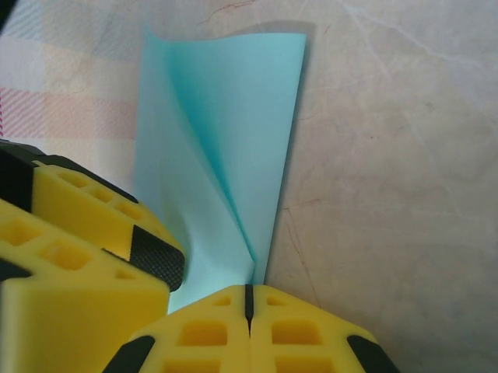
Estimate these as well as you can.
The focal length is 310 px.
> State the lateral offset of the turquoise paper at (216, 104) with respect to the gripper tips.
Left 1.1 cm
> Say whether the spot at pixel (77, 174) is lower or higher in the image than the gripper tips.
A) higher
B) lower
A) higher
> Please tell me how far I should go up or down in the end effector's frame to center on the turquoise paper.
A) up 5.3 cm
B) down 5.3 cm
A) up 5.3 cm
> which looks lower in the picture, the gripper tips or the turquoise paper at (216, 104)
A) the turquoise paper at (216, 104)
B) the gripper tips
B) the gripper tips
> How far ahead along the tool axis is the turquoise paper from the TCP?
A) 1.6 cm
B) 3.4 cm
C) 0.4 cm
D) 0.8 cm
B) 3.4 cm
